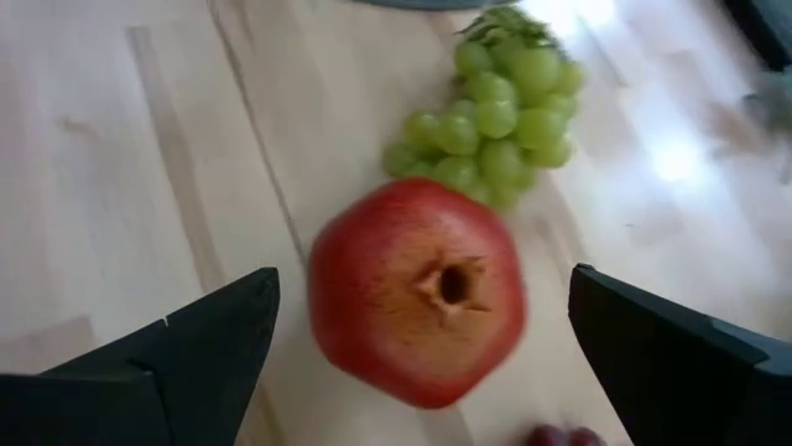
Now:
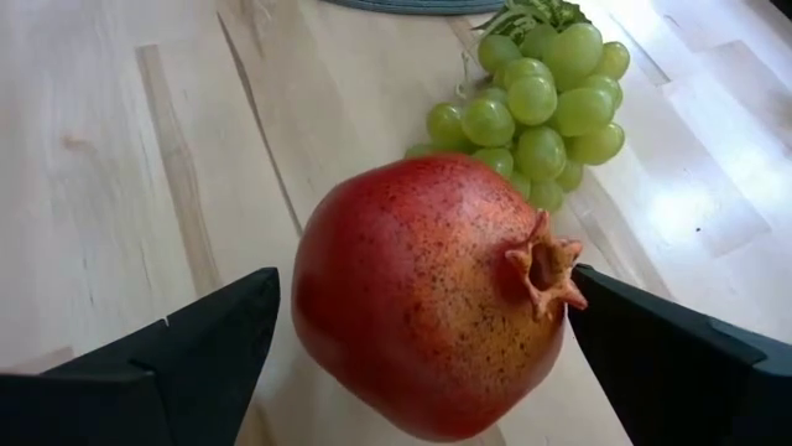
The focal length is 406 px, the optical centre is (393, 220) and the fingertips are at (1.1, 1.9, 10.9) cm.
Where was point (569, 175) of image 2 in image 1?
[524, 179]
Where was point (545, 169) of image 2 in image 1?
[503, 176]
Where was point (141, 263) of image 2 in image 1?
[147, 246]
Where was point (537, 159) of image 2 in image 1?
[497, 168]
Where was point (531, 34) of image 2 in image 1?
[502, 44]
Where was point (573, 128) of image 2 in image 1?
[530, 142]
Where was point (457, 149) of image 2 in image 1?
[430, 153]
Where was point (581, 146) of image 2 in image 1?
[535, 155]
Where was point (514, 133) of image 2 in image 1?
[478, 143]
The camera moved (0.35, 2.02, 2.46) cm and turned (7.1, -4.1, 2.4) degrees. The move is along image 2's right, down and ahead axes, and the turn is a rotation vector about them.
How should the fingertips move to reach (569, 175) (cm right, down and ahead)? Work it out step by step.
In image 1: (524, 179)
Lens distortion: small
Without the rotation = (524, 179) rotated by (-7.1, 4.1, -2.4) degrees = (555, 223)
Shift in y = 223 - 175 = 48 px
Pixels from centre = 223 - 220 = 3 px
Depth = (focal length * move down - pixels from centre * move ahead) / shift = (406 * 2.02 - 3 * 2.46) / 48 = (820.12 - 7.38) / 48 = 812.74 / 48 = 16.9 cm
Right of the camera = (x - centre x) * depth / focal length = (569 - 393) * 16.9 / 406 = 7.3 cm
Down from the camera = (y - centre y) * depth / focal length = (175 - 220) * 16.9 / 406 = -1.9 cm
From the fingertips = (right, down, depth) - fingertips = (7.3, -1.9, 16.9) - (1.1, 1.9, 10.9) = (6.2, -3.8, 6.0) cm
Would the fingertips close on that exact spot? no
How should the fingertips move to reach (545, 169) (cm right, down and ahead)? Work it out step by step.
In image 1: (503, 176)
Lens distortion: small
Without the rotation = (503, 176) rotated by (-7.1, 4.1, -2.4) degrees = (533, 221)
Shift in y = 221 - 169 = 52 px
Pixels from centre = 221 - 220 = 1 px
Depth = (focal length * move down - pixels from centre * move ahead) / shift = (406 * 2.02 - 1 * 2.46) / 52 = (820.12 - 2.46) / 52 = 817.66 / 52 = 15.7 cm
Right of the camera = (x - centre x) * depth / focal length = (545 - 393) * 15.7 / 406 = 5.9 cm
Down from the camera = (y - centre y) * depth / focal length = (169 - 220) * 15.7 / 406 = -2.0 cm
From the fingertips = (right, down, depth) - fingertips = (5.9, -2.0, 15.7) - (1.1, 1.9, 10.9) = (4.8, -3.9, 4.8) cm
Would the fingertips close on that exact spot? no
